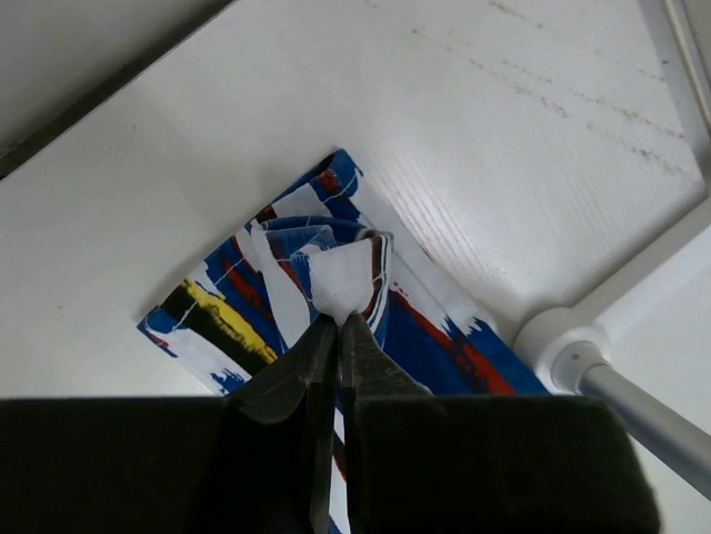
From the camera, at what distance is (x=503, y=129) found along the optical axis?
0.253 meters

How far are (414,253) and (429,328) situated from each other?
0.050 m

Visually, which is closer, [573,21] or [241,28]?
[241,28]

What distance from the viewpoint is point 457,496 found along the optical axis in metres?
0.030

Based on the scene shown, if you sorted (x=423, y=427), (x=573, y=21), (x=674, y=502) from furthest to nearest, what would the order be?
(x=674, y=502) > (x=573, y=21) > (x=423, y=427)

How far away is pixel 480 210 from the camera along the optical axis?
264 millimetres

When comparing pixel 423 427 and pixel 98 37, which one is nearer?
pixel 423 427

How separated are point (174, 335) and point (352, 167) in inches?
5.44

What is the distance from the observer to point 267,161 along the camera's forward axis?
0.763ft

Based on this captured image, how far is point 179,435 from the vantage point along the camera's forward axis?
32mm

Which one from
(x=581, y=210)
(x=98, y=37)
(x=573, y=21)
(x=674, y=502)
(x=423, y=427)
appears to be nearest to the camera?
(x=423, y=427)

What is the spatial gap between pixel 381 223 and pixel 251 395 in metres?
0.185

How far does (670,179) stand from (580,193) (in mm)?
67

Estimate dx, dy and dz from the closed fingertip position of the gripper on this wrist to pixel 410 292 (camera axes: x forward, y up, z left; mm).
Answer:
(119, 5, -38)

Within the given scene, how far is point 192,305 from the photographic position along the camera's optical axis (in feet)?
0.795

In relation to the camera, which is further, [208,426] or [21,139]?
[21,139]

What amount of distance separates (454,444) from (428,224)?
0.235m

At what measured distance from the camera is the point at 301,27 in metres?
0.218

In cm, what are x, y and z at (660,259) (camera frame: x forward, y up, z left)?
(27.9, 0.9, -19.6)

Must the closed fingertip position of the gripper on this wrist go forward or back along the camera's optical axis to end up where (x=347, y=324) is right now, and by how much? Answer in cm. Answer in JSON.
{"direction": "back", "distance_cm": 2.1}

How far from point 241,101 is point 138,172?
0.211 feet

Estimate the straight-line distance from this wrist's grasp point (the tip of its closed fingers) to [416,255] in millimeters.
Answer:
123

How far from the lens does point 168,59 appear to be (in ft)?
0.689

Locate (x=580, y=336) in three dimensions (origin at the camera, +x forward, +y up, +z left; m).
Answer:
(0.270, -0.039, -0.139)

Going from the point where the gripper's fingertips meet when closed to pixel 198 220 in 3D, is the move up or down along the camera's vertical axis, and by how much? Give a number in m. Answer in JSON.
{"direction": "up", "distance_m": 0.045}

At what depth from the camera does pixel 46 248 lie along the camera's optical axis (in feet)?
0.732

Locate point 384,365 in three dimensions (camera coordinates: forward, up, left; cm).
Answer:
(9.4, -2.0, -0.6)
